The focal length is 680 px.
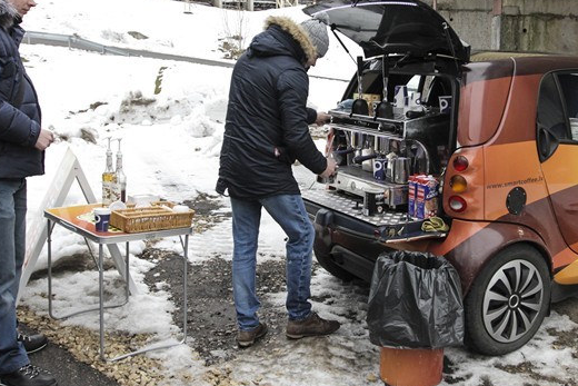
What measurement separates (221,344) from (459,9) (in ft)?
35.7

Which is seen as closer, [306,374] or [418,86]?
[306,374]

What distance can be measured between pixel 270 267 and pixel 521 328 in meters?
2.37

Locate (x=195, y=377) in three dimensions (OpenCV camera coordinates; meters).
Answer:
(-0.54, 1.07, 4.06)

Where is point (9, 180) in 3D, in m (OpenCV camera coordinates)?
(-1.52, -0.07, 3.81)

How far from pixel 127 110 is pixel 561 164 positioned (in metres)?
9.46

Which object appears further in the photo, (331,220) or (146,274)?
(146,274)

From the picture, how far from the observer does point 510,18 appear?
11241 millimetres

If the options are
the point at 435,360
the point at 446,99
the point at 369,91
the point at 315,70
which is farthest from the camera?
the point at 315,70

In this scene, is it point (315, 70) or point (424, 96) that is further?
point (315, 70)

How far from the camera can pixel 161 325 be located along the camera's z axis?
4785 mm

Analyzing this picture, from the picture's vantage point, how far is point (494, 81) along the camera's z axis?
4.24 m

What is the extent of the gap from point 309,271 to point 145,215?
1.14m

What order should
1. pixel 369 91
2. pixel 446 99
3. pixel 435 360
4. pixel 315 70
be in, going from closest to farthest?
pixel 435 360
pixel 446 99
pixel 369 91
pixel 315 70

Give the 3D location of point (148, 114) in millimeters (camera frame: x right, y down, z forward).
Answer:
(-2544, -1438, 12493)

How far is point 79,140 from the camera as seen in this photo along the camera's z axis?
1058cm

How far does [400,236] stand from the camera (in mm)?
4131

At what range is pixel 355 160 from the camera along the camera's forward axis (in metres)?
4.92

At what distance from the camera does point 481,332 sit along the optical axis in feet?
13.6

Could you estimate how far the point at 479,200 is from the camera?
13.5 feet

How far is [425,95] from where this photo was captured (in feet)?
16.1

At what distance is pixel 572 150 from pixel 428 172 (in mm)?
1003

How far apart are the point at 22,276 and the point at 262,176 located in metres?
1.89
